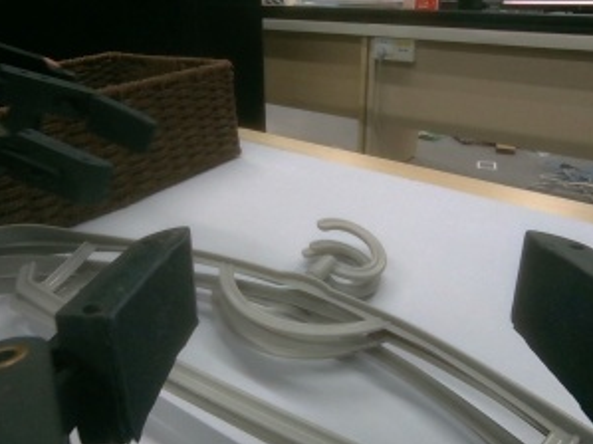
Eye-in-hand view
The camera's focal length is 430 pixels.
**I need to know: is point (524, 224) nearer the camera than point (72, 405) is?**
No

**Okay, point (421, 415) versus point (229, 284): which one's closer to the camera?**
Point (421, 415)

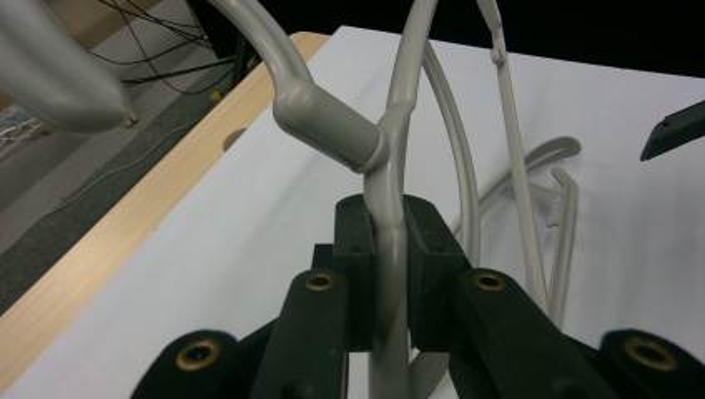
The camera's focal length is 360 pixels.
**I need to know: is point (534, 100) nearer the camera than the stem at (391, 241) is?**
No

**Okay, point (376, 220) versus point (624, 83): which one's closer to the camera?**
Point (376, 220)

